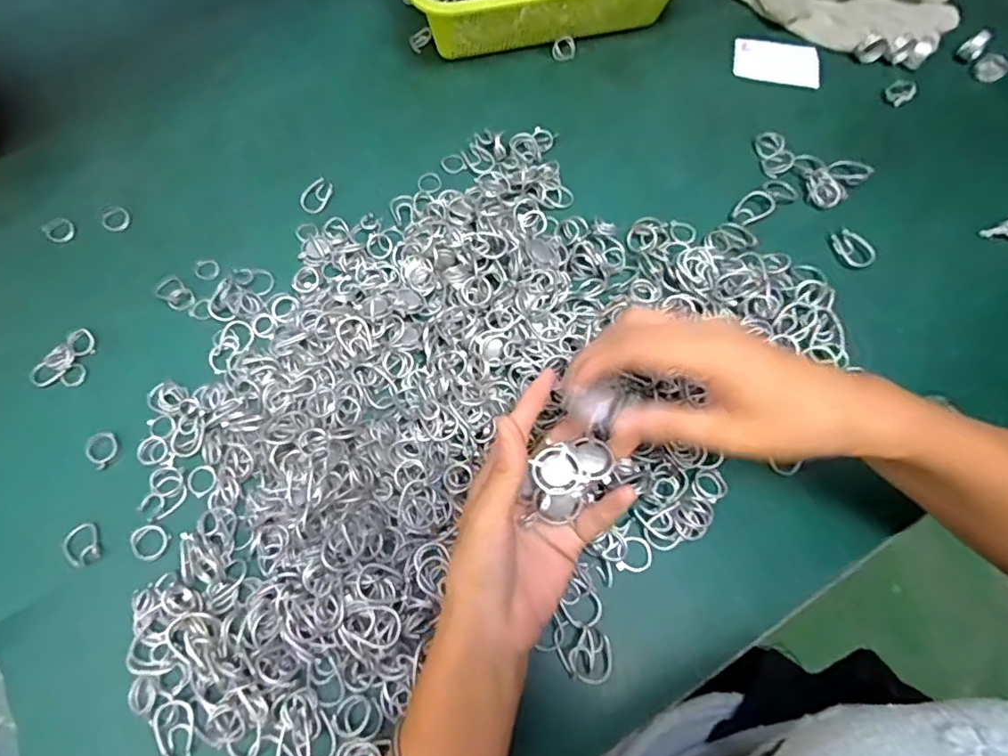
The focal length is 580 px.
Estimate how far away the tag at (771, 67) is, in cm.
54.1
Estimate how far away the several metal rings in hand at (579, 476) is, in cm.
32.1
